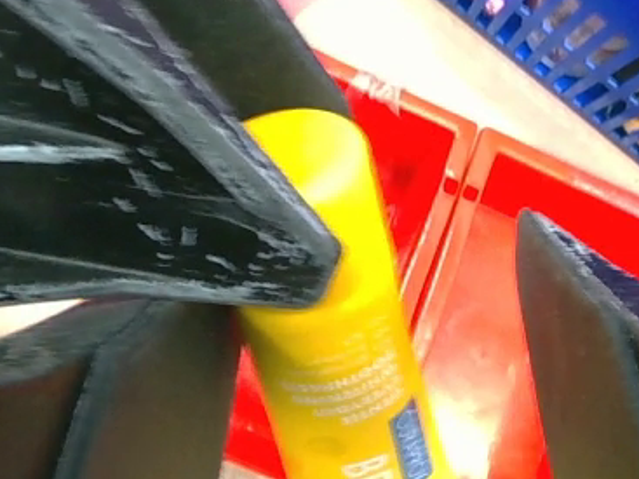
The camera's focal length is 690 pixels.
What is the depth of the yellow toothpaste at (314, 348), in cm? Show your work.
Actual size ~ 2.7 cm
Edge pixels: (256, 365), (405, 323)
Apparent size = sqrt((405 - 256)**2 + (365 - 323)**2) = 155 px
Distance from the camera = focal length * actual size / apparent size = 690 * 2.7 / 155 = 12.0 cm
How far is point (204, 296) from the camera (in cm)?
9.8
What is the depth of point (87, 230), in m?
0.087
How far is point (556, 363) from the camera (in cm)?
10.8
